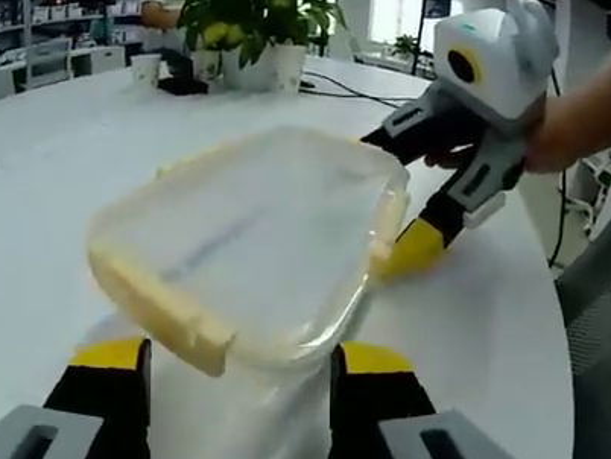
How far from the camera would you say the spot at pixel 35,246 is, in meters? About 0.176 meters.
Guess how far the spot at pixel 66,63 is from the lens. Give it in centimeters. About 204.4 centimeters.
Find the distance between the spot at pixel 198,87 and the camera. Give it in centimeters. About 59.3 centimeters.
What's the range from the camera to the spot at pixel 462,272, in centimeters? About 23.7 centimeters.
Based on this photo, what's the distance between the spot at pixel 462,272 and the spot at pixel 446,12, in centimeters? About 299.1 centimeters.
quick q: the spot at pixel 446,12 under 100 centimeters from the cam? No.
